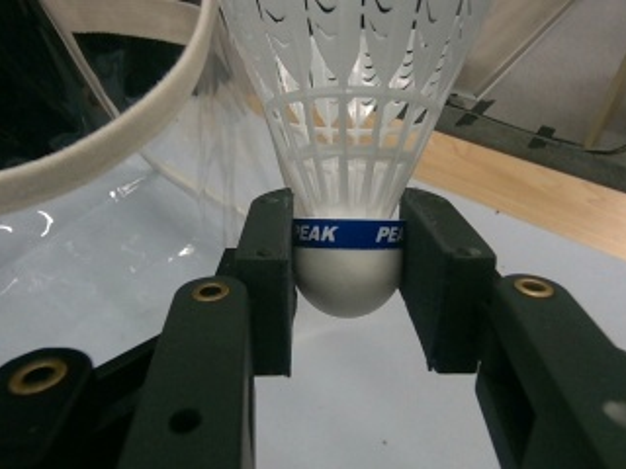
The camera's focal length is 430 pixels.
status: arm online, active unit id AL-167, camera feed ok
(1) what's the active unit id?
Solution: the active unit id is AL-167.
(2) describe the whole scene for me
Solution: a dark gripper is holding a white shuttlecock by its rounded base, which has a blue band around it. to the left there's a clear plastic item with a pale fabric-like rim, all above a pale surface. a strip of light wood runs along the background on the right.
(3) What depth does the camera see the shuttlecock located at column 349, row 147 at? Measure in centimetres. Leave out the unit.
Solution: 9.3
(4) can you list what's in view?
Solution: a white shuttlecock with a blue band, dark gripper jaws, a clear plastic thing with a pale rim, a light surface and a strip of wood.
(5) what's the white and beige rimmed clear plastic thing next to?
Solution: the gripper and the shuttlecock
